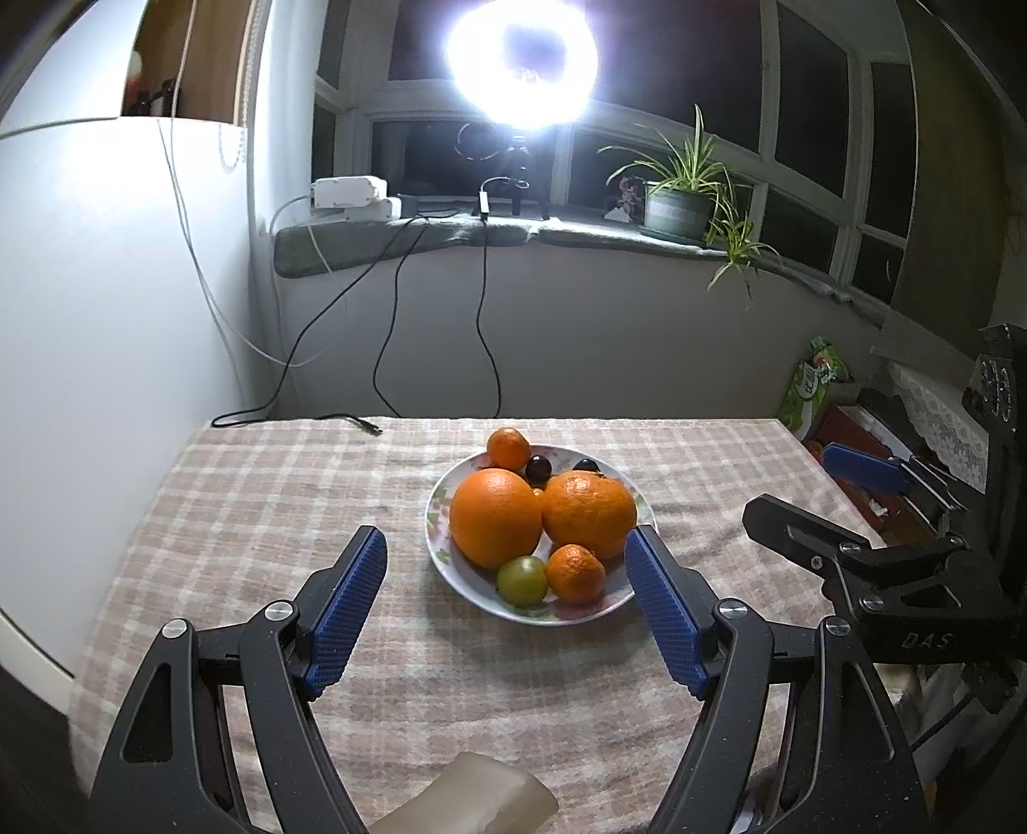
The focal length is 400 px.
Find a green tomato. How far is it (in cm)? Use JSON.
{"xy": [522, 583], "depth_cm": 23.1}
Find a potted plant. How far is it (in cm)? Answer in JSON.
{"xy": [682, 201], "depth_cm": 60.4}
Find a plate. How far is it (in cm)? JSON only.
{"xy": [475, 583], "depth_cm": 24.8}
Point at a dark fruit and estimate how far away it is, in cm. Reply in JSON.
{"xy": [536, 473], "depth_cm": 33.4}
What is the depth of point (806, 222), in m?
1.274
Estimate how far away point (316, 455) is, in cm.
37.3
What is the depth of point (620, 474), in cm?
33.6
